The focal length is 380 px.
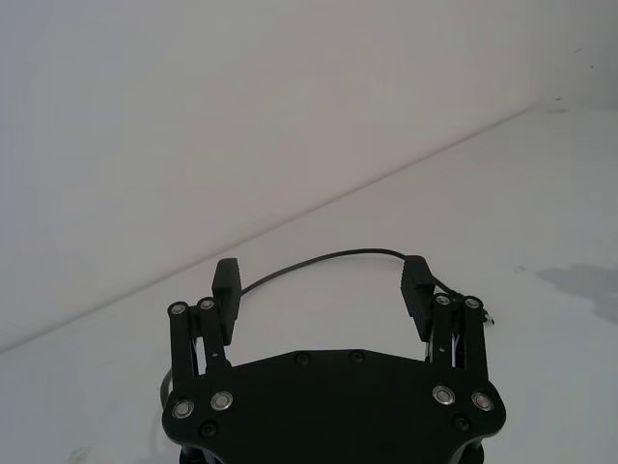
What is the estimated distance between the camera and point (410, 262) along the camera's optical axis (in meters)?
0.163

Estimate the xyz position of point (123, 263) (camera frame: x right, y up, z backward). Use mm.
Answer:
(-208, -41, -420)

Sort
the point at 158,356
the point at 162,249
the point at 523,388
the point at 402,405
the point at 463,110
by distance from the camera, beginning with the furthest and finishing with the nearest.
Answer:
the point at 463,110, the point at 162,249, the point at 158,356, the point at 523,388, the point at 402,405

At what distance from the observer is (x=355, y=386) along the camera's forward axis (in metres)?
0.103

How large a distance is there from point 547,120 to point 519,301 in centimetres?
49.8

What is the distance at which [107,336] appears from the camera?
13.84 inches

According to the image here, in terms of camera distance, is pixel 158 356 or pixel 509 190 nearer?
pixel 158 356

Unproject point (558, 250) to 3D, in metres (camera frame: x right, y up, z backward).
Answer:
(0.222, -0.022, -0.337)

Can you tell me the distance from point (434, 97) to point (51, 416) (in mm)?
581

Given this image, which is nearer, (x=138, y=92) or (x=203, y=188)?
(x=138, y=92)

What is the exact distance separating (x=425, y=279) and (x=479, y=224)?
27.4 centimetres

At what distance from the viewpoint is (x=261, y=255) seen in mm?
429

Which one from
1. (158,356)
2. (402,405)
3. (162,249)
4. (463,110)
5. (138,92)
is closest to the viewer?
(402,405)

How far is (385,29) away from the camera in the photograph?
491mm

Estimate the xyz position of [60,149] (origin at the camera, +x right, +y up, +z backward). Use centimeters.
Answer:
(-23.8, 7.3, -35.7)

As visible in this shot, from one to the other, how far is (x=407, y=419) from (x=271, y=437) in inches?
1.33

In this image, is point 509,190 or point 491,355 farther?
point 509,190

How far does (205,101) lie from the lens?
40.7 cm

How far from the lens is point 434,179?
509 mm

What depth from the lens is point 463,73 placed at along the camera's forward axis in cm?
58.1

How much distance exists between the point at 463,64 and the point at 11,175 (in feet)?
1.933

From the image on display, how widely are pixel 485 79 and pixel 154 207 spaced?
21.01 inches

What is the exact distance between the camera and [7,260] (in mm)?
364
